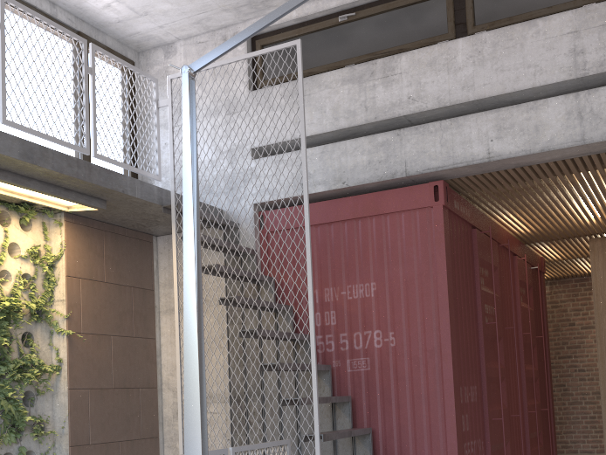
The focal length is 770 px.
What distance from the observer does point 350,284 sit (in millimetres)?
7146

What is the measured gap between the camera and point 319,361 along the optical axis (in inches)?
282

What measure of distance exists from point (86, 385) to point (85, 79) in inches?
104

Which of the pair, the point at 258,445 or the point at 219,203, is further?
the point at 219,203

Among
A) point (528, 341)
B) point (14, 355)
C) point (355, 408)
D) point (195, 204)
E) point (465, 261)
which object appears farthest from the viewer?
point (528, 341)

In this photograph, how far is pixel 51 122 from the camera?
7.37 meters

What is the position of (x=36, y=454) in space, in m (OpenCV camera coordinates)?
(-2.29, 1.94, 6.45)

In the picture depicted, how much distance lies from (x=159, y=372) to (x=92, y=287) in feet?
4.04

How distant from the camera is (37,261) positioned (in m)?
6.78

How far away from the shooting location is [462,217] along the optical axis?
291 inches

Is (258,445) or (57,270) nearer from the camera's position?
(258,445)

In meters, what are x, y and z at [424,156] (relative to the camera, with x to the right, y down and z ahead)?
(1.08, -0.61, 6.90)

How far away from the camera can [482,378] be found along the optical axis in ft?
24.4

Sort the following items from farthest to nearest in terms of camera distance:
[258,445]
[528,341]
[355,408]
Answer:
[528,341], [355,408], [258,445]

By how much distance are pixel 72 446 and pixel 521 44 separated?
5177 millimetres

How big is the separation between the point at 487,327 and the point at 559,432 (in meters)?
6.70

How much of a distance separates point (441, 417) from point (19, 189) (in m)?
3.97

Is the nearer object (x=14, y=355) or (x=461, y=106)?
(x=14, y=355)

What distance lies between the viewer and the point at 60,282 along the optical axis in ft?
22.7

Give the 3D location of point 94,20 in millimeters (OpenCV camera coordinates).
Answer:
(-2039, -2000, 7981)

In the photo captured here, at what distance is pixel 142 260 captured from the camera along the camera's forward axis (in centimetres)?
787

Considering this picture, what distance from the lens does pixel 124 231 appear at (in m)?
7.69

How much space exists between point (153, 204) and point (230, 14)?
2235 mm
